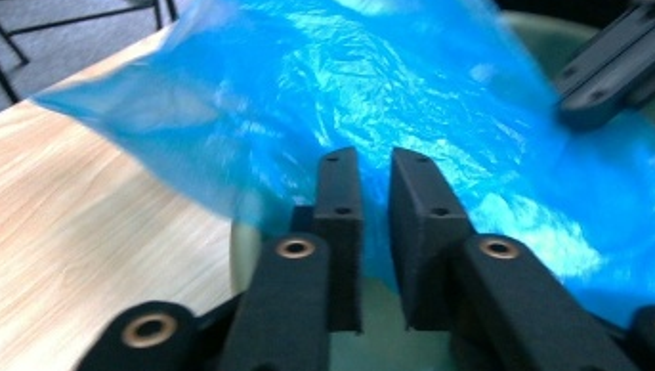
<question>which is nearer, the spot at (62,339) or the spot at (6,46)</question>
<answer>spot at (62,339)</answer>
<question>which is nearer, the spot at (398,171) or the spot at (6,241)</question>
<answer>spot at (398,171)</answer>
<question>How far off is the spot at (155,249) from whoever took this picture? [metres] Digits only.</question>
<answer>0.318</answer>
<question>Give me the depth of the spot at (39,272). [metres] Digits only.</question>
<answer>0.300</answer>
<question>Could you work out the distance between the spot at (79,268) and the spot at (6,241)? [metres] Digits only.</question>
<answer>0.062</answer>
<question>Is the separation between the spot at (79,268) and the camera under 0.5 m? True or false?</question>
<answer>true</answer>
